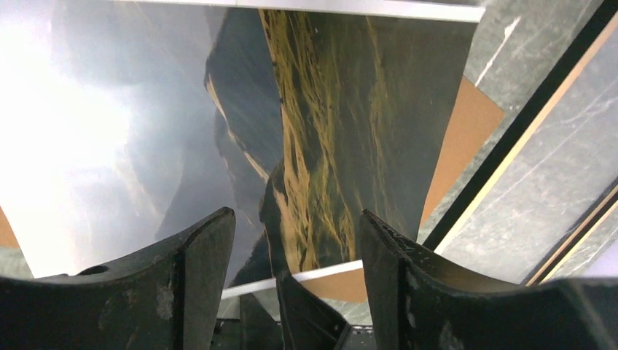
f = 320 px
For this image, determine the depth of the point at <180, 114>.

about 0.246 meters

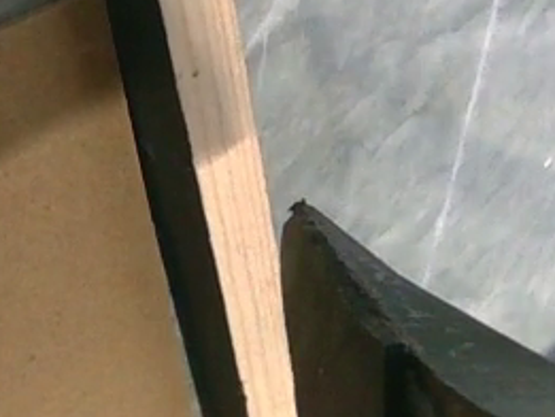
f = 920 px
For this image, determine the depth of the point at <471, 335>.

about 0.097 meters

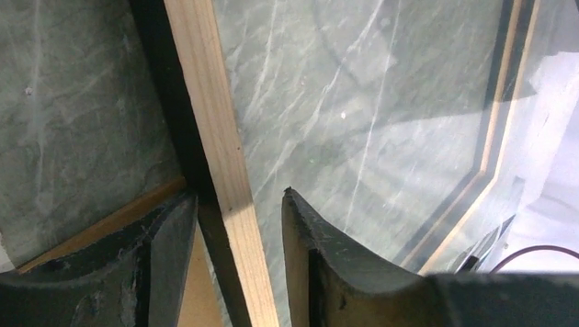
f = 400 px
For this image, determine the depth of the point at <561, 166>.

about 0.658 meters

